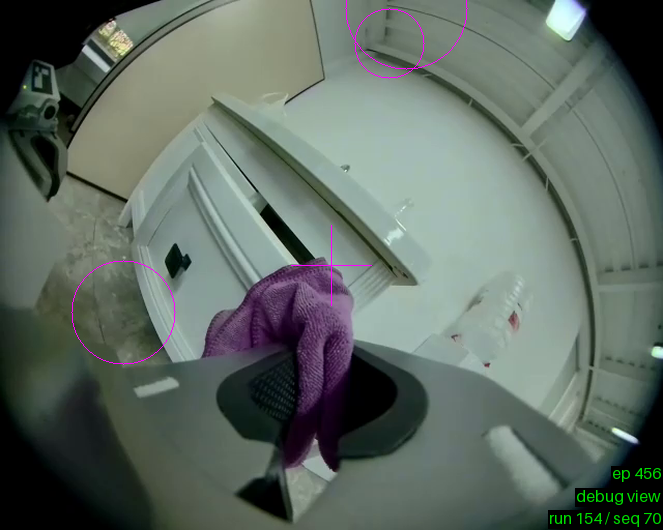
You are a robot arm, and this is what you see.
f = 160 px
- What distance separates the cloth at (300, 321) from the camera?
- 91mm.
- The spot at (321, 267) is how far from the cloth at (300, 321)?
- 46mm.
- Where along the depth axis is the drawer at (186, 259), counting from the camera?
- 144mm.
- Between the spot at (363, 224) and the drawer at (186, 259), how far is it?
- 254mm.
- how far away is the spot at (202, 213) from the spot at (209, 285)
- 82mm.
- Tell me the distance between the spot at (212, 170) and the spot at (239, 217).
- 86mm.
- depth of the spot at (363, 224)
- 255mm.
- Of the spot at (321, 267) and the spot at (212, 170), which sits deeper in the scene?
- The spot at (212, 170).
